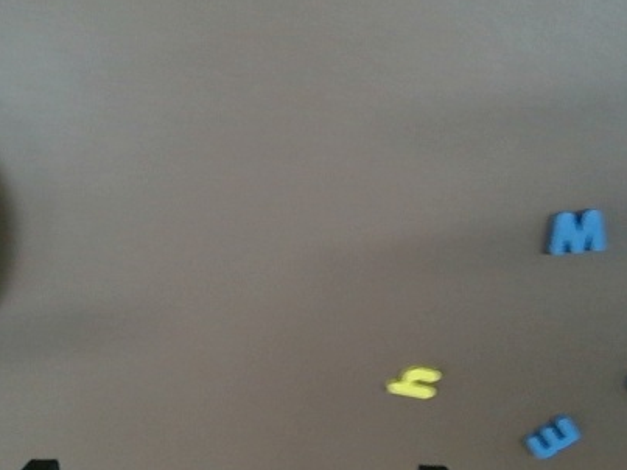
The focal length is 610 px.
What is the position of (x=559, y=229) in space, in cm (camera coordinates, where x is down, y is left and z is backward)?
(-0.3, -17.7, -44.8)

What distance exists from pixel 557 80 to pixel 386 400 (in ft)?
0.875

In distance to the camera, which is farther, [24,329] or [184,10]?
[24,329]

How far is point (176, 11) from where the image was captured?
403 mm

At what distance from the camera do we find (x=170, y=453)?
47.2cm

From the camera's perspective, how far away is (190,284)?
44.4cm

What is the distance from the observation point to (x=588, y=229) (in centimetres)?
44.9

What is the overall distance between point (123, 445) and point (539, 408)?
336mm

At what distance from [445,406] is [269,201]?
0.711 ft

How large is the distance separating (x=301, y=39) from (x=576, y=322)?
0.297m

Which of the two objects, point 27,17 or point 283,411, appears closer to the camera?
point 27,17

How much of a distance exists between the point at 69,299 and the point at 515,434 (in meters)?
0.370

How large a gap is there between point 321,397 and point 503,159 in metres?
0.225

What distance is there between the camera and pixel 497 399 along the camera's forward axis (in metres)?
0.484

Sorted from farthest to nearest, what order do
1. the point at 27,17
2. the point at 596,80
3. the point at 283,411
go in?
the point at 283,411
the point at 596,80
the point at 27,17

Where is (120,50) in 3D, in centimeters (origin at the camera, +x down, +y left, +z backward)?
(-12.4, 13.0, -40.5)

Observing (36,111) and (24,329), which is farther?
(24,329)

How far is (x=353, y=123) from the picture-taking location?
428 millimetres

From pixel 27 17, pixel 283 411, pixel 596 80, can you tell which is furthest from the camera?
pixel 283 411

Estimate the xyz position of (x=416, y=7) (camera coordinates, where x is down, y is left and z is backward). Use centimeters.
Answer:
(-15.2, -6.8, -41.4)

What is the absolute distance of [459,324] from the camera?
467 mm

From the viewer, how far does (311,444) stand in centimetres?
48.0

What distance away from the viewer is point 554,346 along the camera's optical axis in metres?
0.477
